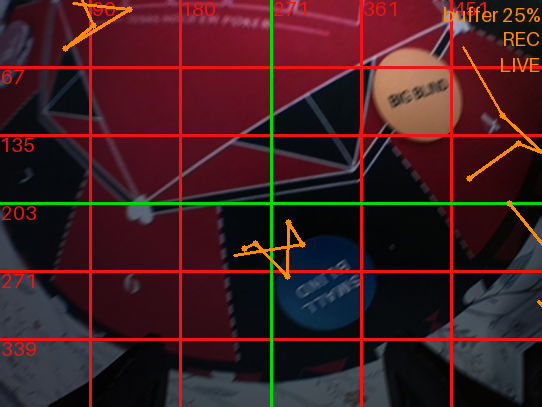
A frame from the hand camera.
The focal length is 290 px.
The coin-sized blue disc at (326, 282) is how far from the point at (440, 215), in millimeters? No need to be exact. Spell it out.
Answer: sixty-seven millimetres
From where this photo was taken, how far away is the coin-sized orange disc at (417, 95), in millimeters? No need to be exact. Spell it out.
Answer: one hundred twenty-three millimetres
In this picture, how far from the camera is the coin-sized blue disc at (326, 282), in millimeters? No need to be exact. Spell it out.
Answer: one hundred thirty-three millimetres
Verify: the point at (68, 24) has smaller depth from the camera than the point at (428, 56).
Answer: nope
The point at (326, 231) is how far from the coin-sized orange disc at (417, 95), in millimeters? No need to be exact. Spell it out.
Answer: eighty-one millimetres
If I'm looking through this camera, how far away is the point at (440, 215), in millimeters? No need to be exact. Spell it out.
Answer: one hundred twenty-eight millimetres
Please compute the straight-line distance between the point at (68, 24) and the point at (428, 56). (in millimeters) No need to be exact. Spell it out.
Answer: two hundred forty millimetres
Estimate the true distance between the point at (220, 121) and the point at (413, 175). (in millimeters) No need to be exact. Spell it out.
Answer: ninety-eight millimetres
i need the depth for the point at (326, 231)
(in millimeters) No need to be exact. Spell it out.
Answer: one hundred thirty-five millimetres
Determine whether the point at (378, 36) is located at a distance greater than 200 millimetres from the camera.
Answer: nope
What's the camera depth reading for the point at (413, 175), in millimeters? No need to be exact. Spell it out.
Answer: one hundred twenty-eight millimetres
